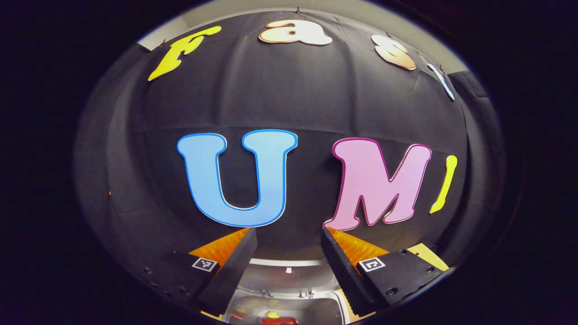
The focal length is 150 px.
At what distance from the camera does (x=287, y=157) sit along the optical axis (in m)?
0.33

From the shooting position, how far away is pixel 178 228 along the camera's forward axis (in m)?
0.42

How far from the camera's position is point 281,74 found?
284 mm

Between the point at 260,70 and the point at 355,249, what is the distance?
42.1cm

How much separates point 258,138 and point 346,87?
0.26 m

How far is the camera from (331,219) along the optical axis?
37.3 cm

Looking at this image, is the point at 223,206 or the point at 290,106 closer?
the point at 290,106

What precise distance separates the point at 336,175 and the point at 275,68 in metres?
0.34

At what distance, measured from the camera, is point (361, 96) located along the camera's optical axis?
0.29m

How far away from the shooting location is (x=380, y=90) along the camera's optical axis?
0.935 ft

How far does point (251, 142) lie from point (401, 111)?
0.43 meters

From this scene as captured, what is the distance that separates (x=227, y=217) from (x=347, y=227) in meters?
0.36

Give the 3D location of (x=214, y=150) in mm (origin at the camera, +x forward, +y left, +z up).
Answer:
(317, 183, 48)

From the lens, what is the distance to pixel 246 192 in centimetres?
35.3

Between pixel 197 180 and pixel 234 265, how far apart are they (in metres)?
0.34

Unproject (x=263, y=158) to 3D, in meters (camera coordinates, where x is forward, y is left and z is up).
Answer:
(0.326, 0.060, 0.024)

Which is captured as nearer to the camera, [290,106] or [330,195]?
[290,106]

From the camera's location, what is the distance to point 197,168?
0.33 metres

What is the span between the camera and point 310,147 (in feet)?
1.07

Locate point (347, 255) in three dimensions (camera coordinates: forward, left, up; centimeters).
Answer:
(8.4, -4.4, -7.5)

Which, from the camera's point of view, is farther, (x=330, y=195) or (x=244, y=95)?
(x=330, y=195)
